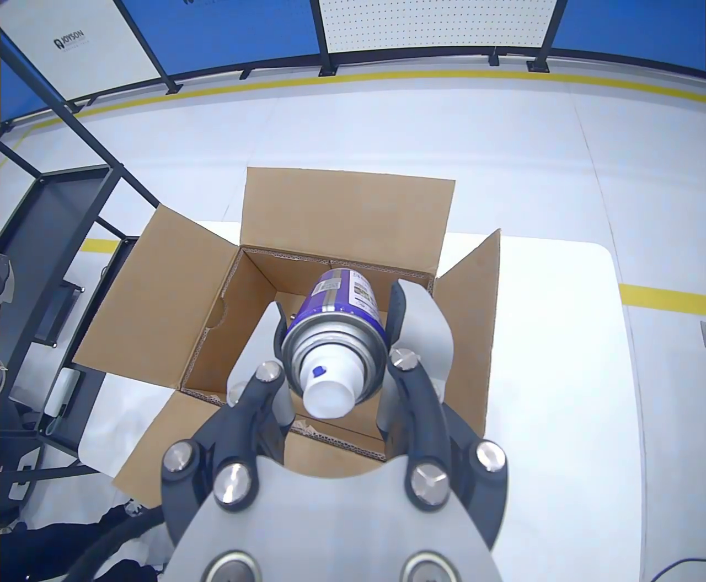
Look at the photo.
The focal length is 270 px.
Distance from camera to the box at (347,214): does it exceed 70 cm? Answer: no
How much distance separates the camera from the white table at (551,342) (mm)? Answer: roughly 435 mm
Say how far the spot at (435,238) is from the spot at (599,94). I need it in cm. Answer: roughly 237.5 cm
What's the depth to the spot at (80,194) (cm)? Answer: roughly 62.7 cm
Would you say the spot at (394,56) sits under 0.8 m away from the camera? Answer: no
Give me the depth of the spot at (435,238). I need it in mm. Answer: roughly 340 mm
